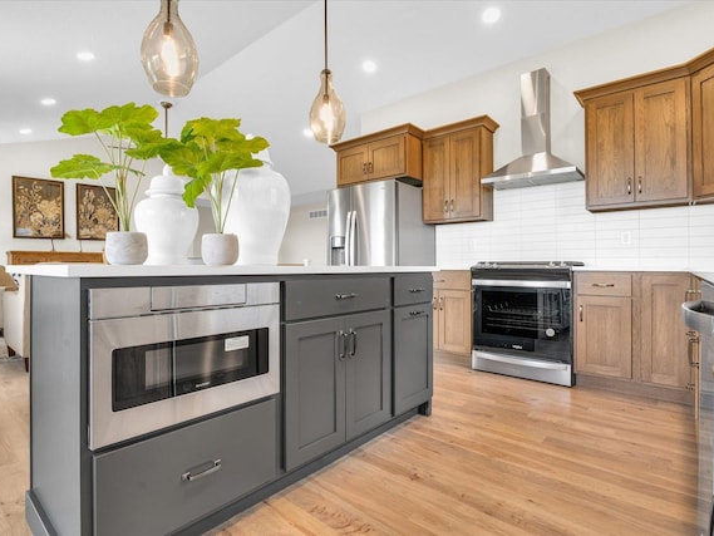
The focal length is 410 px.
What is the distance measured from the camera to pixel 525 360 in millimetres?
3400

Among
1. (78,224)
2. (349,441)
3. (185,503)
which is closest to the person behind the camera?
(185,503)

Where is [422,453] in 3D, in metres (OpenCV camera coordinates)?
(0.32, 0.91, 2.01)

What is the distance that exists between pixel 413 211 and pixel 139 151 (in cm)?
329

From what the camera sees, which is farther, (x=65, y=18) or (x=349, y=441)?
(x=65, y=18)

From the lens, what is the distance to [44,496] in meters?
1.30

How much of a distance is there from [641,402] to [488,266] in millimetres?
1433

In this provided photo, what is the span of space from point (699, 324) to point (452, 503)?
41.9 inches

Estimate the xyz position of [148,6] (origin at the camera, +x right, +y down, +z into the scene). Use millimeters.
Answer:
(-1655, -2071, 3192)

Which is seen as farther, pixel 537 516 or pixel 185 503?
pixel 537 516

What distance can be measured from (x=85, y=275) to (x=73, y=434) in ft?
1.42

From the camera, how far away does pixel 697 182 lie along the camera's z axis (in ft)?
9.25

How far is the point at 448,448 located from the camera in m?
2.08

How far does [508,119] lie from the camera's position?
13.2 ft

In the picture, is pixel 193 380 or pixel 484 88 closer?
pixel 193 380

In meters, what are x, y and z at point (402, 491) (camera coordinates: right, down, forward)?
(0.18, 0.91, 1.68)

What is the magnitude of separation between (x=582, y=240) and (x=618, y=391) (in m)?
1.24

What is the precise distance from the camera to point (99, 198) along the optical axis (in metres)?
7.29

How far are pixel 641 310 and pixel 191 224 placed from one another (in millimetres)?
2990

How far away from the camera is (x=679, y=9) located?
3.17 m

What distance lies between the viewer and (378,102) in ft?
16.4

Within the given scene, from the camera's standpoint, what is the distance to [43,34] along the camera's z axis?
3306 millimetres

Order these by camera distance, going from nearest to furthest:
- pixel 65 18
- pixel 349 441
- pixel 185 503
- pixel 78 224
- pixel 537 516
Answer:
pixel 185 503 → pixel 537 516 → pixel 349 441 → pixel 65 18 → pixel 78 224
